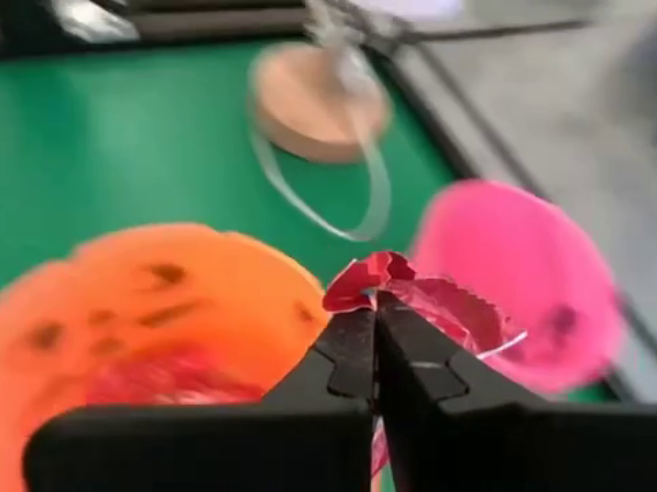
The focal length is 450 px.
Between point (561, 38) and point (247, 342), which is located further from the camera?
point (561, 38)

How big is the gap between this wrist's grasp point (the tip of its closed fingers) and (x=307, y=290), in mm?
122

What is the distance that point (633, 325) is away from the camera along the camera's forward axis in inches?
66.75

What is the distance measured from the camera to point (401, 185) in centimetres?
46.8

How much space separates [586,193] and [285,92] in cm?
198.8

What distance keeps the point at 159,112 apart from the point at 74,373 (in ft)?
0.860

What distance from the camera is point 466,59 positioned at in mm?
2223

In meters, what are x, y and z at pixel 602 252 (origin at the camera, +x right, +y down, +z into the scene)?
(1.142, 0.026, 1.844)

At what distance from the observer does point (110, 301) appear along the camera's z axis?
0.235 meters

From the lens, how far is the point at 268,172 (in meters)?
0.417

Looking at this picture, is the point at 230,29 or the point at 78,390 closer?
the point at 78,390

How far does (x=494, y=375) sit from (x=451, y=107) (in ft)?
6.895

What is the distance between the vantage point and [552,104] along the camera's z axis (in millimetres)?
2282

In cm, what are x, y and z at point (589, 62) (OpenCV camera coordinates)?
(155.7, -109.8, 263.1)

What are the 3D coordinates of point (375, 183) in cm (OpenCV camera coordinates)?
(4.8, -6.4, 45.6)

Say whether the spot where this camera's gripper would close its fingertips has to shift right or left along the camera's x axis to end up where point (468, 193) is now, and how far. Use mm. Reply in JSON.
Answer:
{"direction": "right", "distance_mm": 93}

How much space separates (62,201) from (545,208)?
14.75 inches

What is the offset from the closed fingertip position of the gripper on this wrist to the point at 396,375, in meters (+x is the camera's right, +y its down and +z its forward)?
(0.002, 0.005, -0.031)

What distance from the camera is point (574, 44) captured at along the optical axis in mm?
2676

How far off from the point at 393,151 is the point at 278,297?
29.4 centimetres

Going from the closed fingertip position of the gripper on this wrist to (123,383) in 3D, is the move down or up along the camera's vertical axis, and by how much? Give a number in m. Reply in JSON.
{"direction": "down", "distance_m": 0.066}

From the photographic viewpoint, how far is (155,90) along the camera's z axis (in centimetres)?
42.4

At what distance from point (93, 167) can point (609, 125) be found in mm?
2684

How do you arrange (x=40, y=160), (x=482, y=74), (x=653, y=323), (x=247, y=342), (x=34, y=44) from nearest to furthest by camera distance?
1. (x=247, y=342)
2. (x=40, y=160)
3. (x=34, y=44)
4. (x=653, y=323)
5. (x=482, y=74)

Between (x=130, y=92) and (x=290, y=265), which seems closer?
(x=290, y=265)

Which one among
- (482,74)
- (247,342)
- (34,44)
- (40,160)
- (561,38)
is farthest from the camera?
(561,38)

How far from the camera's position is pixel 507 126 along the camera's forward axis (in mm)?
2060
